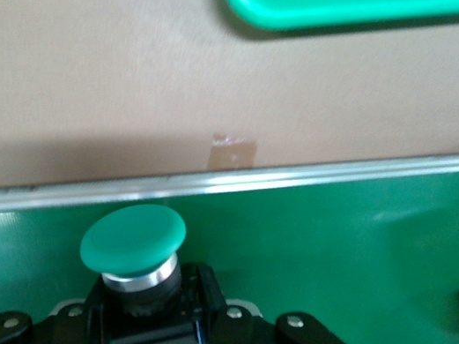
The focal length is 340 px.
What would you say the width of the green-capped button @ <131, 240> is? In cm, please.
Close to 4.0 centimetres.
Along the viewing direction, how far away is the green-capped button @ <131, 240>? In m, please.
Estimated at 0.126 metres.
